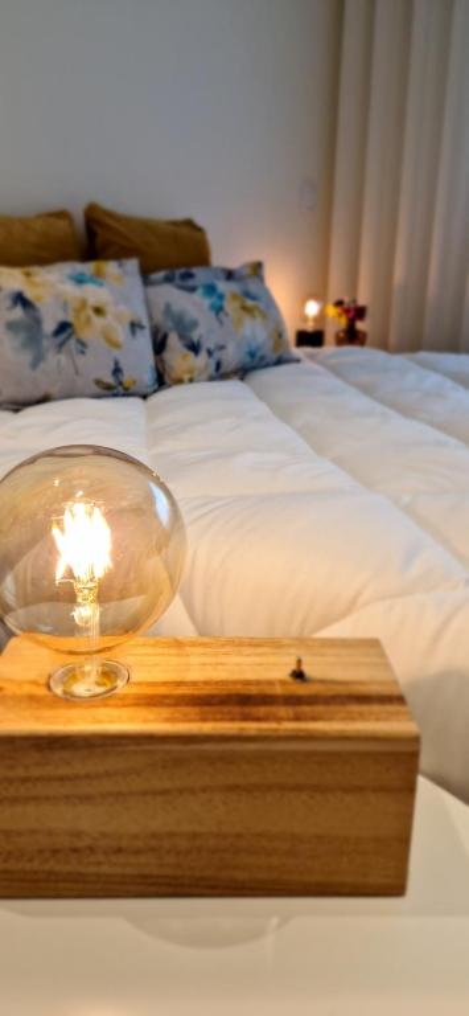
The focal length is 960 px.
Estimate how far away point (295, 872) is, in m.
1.26
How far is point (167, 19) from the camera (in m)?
3.99
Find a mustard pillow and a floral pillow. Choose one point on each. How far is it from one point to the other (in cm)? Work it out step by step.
Mustard pillow: at (147, 240), depth ≈ 358.1 cm
Floral pillow: at (214, 323), depth ≈ 315.8 cm
Difference across the image ≈ 47.1 cm
Depth difference = 358.1 − 315.8 = 42.3 cm
Distance = √(difference across the image² + depth difference²) = √(47.1² + 42.3²) = 63.3 cm
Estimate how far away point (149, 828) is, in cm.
124.8
